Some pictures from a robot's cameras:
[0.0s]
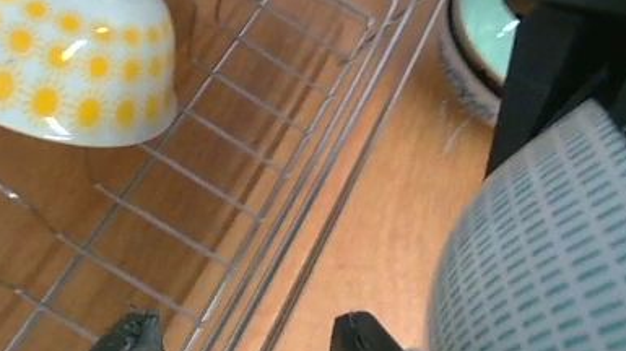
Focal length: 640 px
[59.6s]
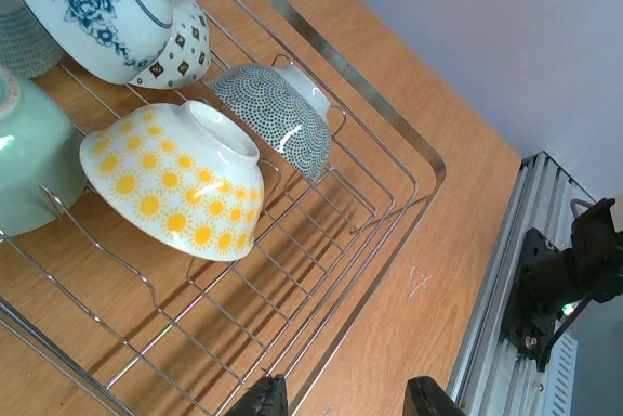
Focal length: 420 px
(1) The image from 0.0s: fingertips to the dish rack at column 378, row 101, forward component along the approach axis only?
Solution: approx. 301 millimetres
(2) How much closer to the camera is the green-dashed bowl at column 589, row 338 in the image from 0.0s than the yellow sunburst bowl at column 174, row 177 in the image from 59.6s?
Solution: 155 millimetres
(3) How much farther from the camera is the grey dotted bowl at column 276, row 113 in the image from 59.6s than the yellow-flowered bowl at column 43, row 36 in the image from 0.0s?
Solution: 79 millimetres
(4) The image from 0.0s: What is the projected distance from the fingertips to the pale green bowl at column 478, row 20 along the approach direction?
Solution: approx. 290 millimetres
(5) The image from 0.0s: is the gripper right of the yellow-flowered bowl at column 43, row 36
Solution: yep
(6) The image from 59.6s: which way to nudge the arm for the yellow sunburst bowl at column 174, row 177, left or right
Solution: left
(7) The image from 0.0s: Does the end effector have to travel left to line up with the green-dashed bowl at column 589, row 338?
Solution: nope
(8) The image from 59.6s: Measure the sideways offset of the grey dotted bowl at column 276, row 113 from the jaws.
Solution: left by 53 millimetres
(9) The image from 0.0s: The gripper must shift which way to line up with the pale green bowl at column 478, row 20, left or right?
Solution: right
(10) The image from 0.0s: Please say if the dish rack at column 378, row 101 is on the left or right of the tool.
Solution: right
